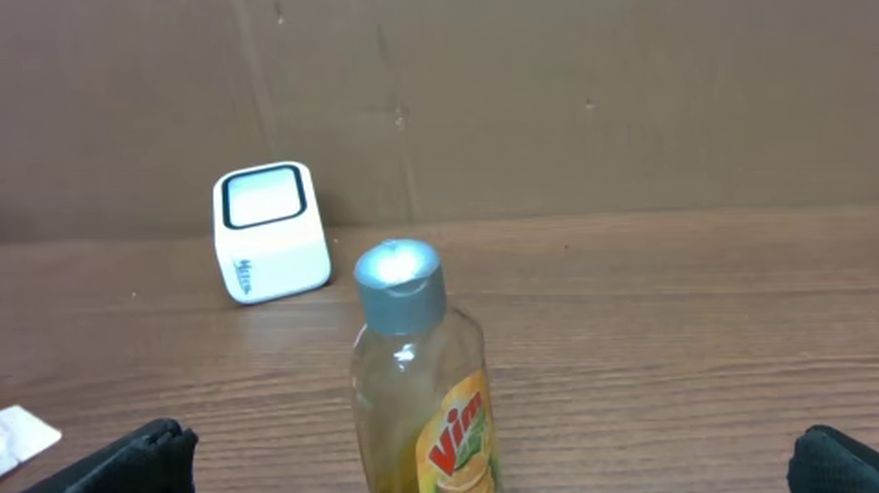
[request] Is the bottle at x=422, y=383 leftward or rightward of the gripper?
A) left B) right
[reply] A
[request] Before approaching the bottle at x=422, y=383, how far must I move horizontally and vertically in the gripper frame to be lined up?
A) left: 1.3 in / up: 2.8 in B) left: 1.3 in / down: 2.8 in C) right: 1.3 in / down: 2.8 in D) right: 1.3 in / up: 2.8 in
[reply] B
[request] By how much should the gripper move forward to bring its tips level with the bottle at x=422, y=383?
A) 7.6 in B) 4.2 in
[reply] B
